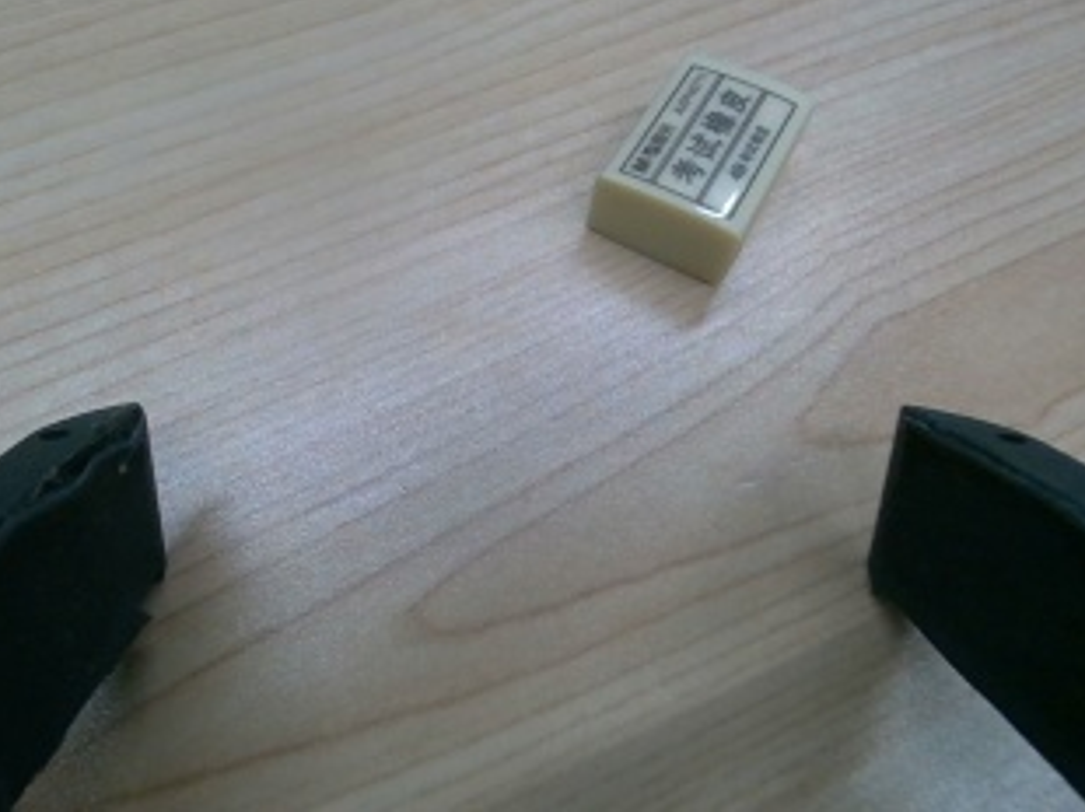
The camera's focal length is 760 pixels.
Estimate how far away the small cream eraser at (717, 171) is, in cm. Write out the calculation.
Physical span ≈ 2.1 cm
Edges: (636, 129), (763, 195)
Apparent span = √((763 - 636)² + (195 - 129)²) = 143 px
Distance = focal length · physical span / apparent span = 760 · 2.1 / 143 = 11.2 cm
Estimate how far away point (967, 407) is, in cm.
10.9
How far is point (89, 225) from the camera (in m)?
0.123
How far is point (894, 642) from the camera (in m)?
0.095
